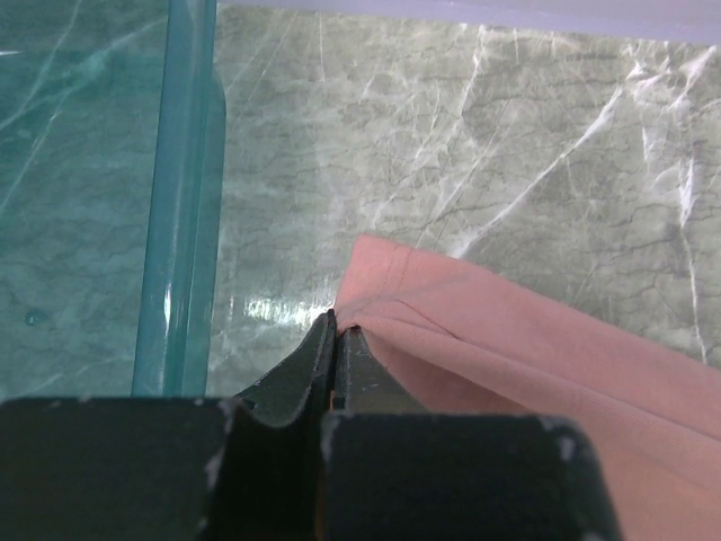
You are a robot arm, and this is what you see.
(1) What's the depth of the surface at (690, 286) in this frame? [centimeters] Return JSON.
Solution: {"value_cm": 19.5}
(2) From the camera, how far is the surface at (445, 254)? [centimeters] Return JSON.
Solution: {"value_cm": 20.9}
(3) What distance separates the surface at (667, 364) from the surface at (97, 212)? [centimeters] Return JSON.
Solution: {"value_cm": 28.3}
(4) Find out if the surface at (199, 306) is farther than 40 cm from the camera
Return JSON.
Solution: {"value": false}
